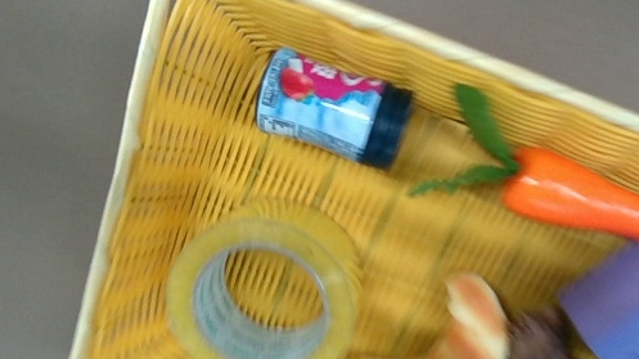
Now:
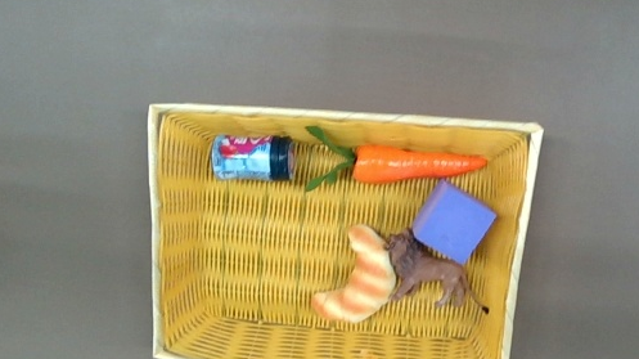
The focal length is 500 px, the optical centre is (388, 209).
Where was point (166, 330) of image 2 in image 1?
[95, 353]
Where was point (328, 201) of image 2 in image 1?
[430, 218]
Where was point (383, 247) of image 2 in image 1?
[505, 328]
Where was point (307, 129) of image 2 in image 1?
[458, 90]
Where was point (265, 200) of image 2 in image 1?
[325, 184]
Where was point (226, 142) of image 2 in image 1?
[297, 66]
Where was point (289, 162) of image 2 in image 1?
[400, 139]
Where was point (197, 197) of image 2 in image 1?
[209, 145]
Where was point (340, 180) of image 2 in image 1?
[461, 191]
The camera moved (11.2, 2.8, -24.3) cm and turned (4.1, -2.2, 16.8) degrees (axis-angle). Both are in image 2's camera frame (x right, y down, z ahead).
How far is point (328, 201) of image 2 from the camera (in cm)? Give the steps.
Match in image 1: (430, 218)
Lens distortion: small
Without the rotation = (430, 218) rotated by (-4.1, 2.2, -16.8) degrees = (455, 238)
Parallax in x = 455 - 328 = 127 px
Pixels from centre = 455 - 388 = 67 px
Depth = (focal length × move right - pixels from centre × move ahead) / parallax = (500 × 11.2 - 67 × (-24.3)) / 127 = (5600 - (-1628.1)) / 127 = 7228.1 / 127 = 56.9 cm
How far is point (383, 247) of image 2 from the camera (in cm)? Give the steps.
Match in image 1: (505, 328)
Lens distortion: small
Without the rotation = (505, 328) rotated by (-4.1, 2.2, -16.8) degrees = (563, 324)
Parallax in x = 563 - 383 = 180 px
Pixels from centre = 563 - 388 = 175 px
Depth = (focal length × move right - pixels from centre × move ahead) / parallax = (500 × 11.2 - 175 × (-24.3)) / 180 = (5600 - (-4252.5)) / 180 = 9852.5 / 180 = 54.7 cm
